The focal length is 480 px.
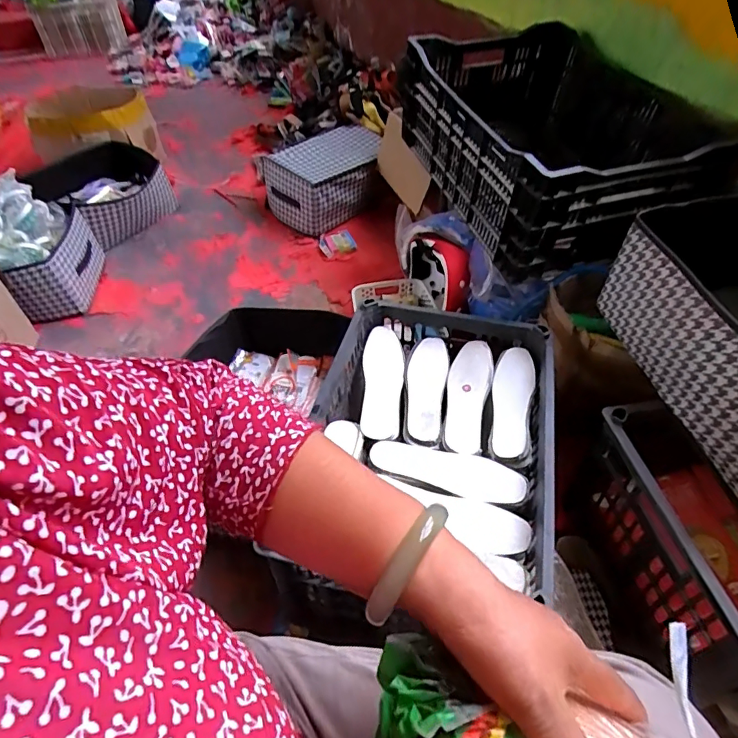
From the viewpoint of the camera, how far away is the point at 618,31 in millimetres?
1003

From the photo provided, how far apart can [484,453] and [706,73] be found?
855mm

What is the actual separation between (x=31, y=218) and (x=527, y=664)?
5.395ft

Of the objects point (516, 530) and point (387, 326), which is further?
point (387, 326)

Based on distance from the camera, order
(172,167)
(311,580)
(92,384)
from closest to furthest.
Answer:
(92,384) < (311,580) < (172,167)

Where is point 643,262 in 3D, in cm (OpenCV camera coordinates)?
(39.7, -15.4, 68.6)

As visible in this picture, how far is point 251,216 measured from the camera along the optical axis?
167.1cm

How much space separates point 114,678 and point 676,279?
28.10 inches

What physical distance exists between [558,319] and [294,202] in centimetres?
92.1

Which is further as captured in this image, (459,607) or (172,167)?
(172,167)

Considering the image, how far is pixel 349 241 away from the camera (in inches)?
58.51

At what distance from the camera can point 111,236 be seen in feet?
5.458

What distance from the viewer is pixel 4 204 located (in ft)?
4.441

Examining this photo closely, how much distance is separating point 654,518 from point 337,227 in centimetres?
122.7

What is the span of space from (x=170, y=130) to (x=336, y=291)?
1776 mm

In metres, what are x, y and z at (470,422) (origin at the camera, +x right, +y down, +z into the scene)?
(0.163, 0.086, 0.771)

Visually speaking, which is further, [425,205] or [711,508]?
[425,205]

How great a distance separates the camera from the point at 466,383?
2.709ft

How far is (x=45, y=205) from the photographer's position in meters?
1.388

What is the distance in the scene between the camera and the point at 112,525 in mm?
228

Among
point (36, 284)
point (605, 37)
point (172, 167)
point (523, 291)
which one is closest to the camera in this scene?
point (523, 291)

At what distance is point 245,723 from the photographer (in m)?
0.210

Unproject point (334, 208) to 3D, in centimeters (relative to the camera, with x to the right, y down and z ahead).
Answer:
(-11.1, -51.9, 152.6)
